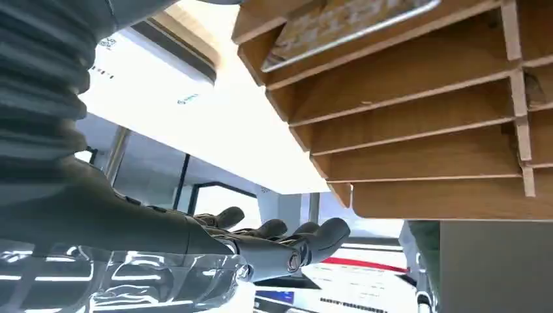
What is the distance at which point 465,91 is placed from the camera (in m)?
0.128

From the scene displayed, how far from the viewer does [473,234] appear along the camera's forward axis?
251 mm

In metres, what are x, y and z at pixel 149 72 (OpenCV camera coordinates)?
(-0.115, -0.078, 0.251)

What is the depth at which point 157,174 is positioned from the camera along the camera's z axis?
3.798m

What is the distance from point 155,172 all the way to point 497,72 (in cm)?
400.0

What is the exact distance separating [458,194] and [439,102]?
59 mm

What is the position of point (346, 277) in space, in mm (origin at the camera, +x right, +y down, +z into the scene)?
(1745, 2965, 7017)

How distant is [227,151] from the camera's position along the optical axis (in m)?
0.501

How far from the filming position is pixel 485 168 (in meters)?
0.138

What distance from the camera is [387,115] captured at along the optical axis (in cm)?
14.9

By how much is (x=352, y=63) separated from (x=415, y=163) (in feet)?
0.218

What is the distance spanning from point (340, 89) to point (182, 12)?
153mm

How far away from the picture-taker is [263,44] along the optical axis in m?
0.147

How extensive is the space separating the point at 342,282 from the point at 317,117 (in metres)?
7.740

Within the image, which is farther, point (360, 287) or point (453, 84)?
point (360, 287)

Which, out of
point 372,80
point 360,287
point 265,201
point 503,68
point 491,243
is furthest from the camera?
point 360,287

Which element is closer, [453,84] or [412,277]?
[453,84]

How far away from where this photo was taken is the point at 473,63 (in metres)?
0.107

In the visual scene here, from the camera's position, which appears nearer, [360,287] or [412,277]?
[412,277]

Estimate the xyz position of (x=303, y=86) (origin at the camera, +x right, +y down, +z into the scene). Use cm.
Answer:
(1.6, -4.2, 16.4)

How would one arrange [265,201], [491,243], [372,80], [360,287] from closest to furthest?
[372,80], [491,243], [265,201], [360,287]

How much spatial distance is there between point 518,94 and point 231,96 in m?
0.271

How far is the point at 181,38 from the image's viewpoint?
0.248 metres
